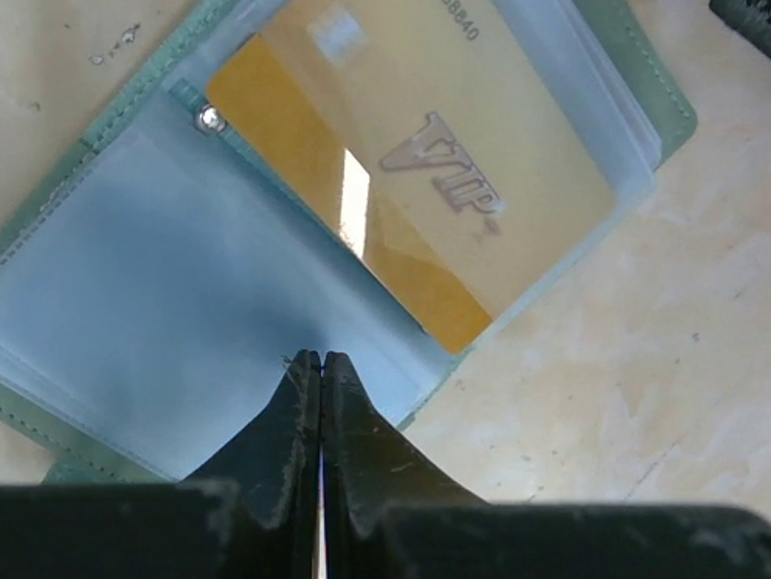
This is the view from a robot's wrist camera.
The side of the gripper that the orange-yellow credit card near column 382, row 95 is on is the right.
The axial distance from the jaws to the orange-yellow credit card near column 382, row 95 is 3.4 cm.
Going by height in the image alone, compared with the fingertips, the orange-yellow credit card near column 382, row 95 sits higher.
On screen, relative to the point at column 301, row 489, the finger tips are higher.
